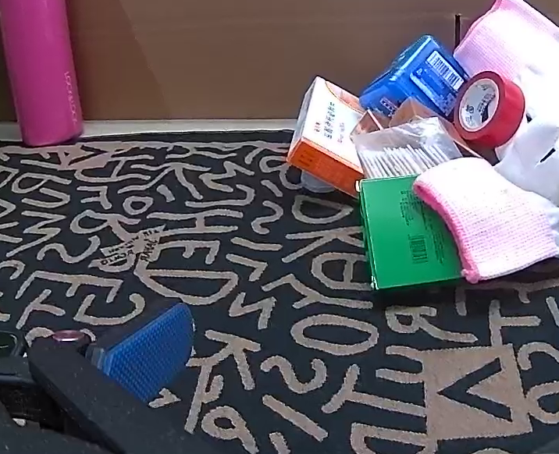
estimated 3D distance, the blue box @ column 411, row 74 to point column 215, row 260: 18cm
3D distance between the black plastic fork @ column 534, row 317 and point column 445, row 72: no black plastic fork visible
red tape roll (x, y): column 489, row 108
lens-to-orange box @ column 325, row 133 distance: 39cm
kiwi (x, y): not in this picture
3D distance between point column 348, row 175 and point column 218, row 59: 20cm
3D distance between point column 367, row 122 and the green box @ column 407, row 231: 13cm
